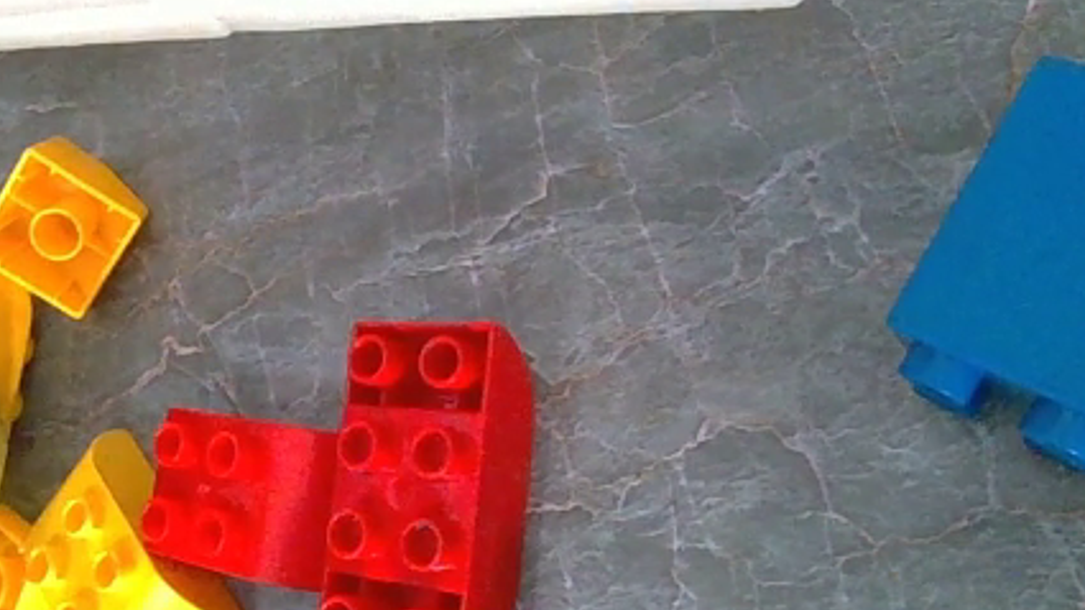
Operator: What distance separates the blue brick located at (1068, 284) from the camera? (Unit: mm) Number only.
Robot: 119
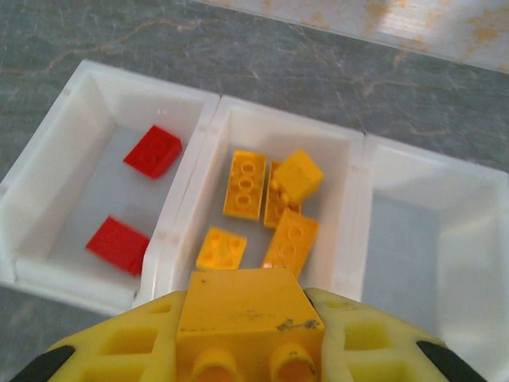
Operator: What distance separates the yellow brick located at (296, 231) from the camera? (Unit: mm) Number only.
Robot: 264
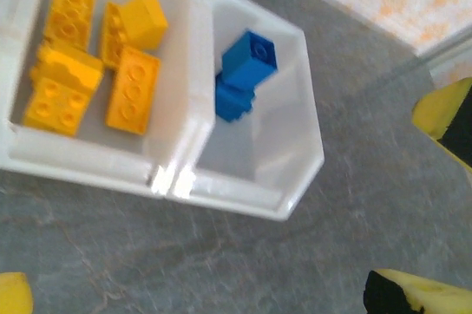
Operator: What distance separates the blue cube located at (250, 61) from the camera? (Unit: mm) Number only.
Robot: 282
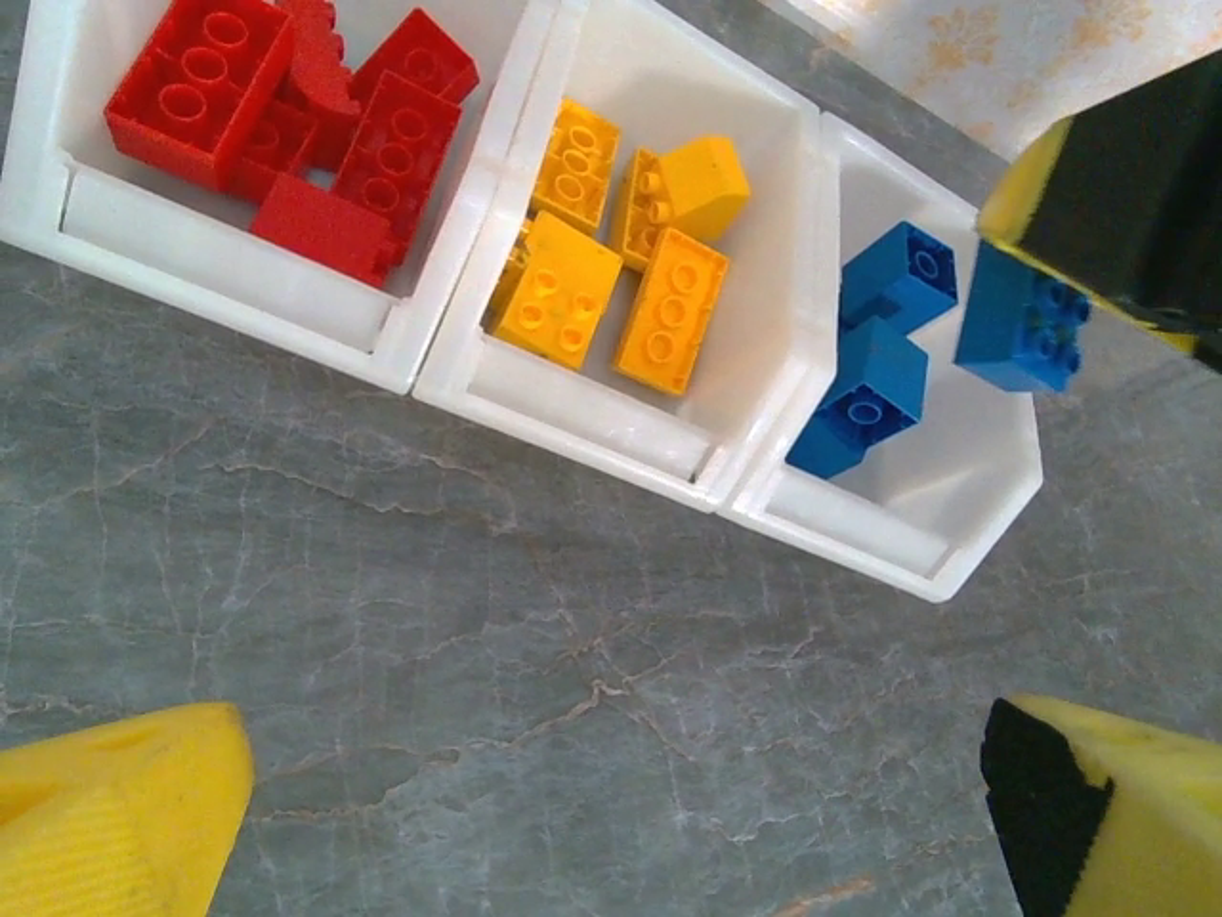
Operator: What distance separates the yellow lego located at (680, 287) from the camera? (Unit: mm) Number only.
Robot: 319
